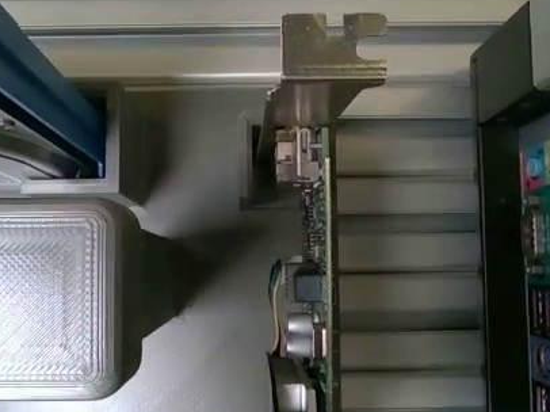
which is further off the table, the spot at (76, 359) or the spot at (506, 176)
spot at (76, 359)
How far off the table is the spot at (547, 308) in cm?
3.1
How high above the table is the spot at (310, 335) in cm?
7.5
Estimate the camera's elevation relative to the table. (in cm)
21.7
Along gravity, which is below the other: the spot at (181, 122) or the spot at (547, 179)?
spot at (181, 122)
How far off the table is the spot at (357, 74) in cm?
12.4
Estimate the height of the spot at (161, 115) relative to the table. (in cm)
0.0
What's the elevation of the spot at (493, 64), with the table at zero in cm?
3.1
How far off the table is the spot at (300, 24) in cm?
12.4
